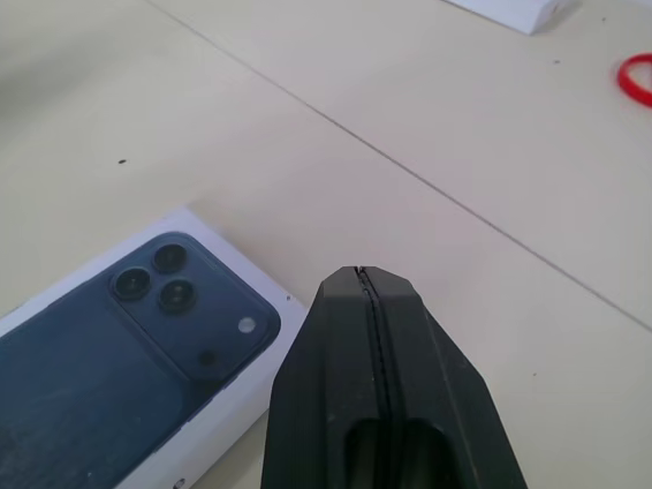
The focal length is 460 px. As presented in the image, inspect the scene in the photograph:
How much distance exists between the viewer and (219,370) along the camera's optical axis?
151mm

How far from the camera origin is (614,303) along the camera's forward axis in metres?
0.216

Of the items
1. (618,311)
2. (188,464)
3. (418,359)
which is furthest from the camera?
(618,311)

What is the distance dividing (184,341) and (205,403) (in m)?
0.023

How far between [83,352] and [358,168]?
167 mm

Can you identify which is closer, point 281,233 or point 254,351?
point 254,351

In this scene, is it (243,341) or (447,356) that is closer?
(447,356)

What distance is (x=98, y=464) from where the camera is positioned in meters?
0.132

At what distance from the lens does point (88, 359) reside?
15.1cm

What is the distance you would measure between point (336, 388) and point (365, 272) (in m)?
0.032

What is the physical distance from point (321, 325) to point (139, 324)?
0.111 meters

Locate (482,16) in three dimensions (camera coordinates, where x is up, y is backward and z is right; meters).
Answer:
(0.184, -0.369, 0.126)

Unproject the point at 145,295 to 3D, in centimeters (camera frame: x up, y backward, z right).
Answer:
(-1.9, -16.6, -6.7)

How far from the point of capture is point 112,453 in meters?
0.134

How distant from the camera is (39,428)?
13.6 cm

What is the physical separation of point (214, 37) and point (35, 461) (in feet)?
0.985

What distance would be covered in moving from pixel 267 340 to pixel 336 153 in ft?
0.457

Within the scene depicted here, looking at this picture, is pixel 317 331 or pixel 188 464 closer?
pixel 317 331

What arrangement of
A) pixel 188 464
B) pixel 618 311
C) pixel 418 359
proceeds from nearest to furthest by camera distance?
pixel 418 359 < pixel 188 464 < pixel 618 311

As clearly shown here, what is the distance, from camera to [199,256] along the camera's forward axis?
0.179 metres

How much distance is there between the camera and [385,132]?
11.07 inches

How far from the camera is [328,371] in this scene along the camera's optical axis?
0.062 meters

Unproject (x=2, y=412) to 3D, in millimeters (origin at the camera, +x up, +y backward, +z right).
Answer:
(-53, -138, -101)
